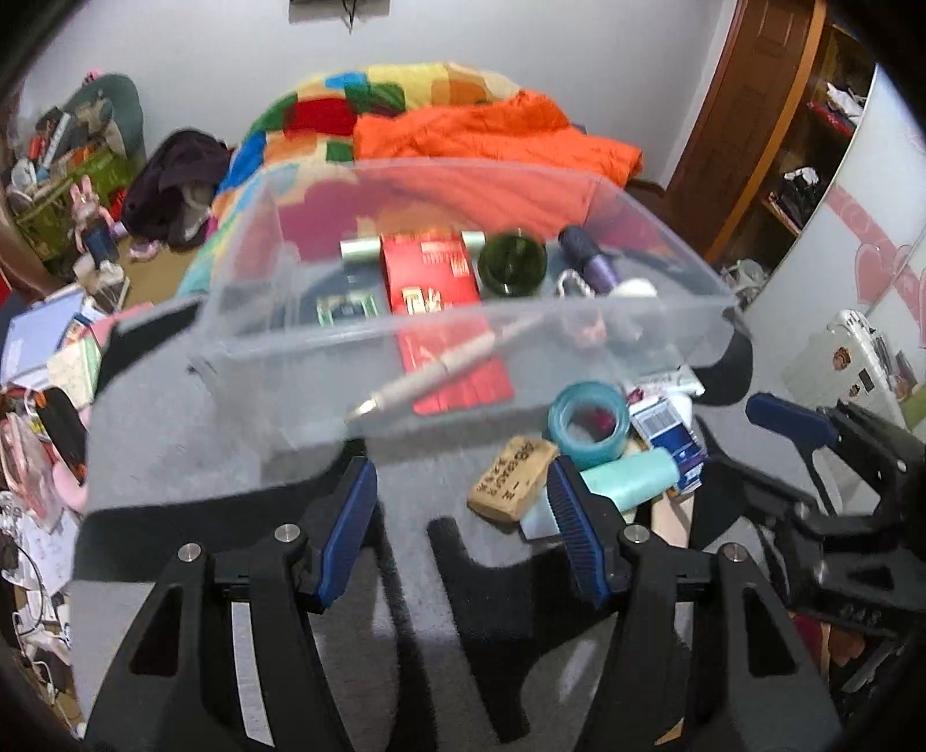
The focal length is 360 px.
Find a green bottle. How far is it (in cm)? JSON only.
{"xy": [513, 266], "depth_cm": 20.5}
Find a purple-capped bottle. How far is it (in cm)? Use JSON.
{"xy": [590, 264], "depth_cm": 25.1}
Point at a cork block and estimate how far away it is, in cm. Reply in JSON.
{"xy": [513, 480], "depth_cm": 13.9}
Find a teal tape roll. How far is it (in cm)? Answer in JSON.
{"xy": [588, 421], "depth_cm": 17.9}
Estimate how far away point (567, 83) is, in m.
1.323
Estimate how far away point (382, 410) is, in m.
0.146
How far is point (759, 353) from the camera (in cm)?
25.2
